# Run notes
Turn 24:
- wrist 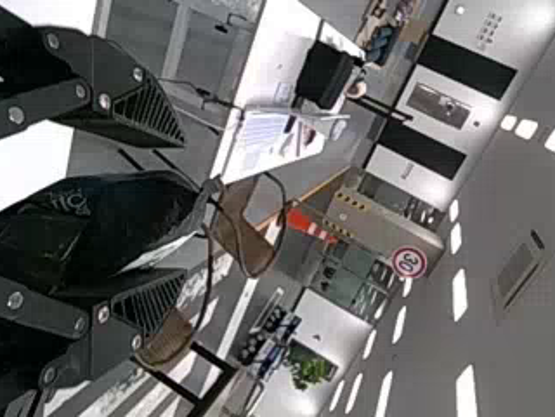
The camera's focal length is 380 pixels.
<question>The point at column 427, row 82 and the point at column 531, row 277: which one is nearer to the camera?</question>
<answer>The point at column 531, row 277.</answer>
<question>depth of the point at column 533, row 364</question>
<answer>8.6 feet.</answer>
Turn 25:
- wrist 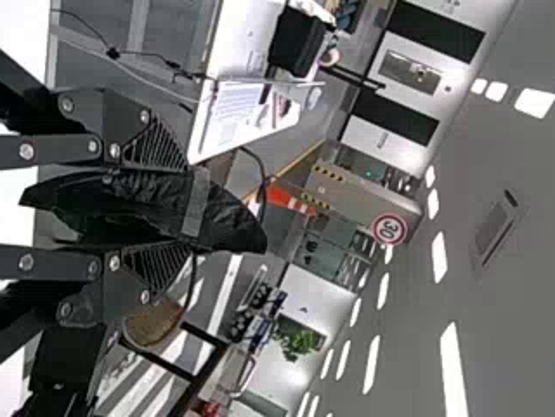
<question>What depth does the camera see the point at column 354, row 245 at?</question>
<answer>31.4 feet.</answer>
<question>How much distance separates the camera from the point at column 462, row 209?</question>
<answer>16.6 feet.</answer>
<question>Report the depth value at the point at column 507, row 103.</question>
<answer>16.7 feet.</answer>
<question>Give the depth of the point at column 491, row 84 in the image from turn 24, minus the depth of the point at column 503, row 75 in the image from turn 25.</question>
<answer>5.4 feet.</answer>
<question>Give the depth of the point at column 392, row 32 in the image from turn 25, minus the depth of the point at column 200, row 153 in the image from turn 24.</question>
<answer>17.9 feet.</answer>
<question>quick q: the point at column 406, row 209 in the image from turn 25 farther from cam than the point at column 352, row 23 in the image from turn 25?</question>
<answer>Yes.</answer>
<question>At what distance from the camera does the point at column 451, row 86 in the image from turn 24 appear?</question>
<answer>25.7 feet.</answer>
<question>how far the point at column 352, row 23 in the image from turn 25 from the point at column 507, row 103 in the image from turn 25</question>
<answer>8.2 feet.</answer>
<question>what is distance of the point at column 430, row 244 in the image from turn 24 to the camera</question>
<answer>23.2 feet.</answer>
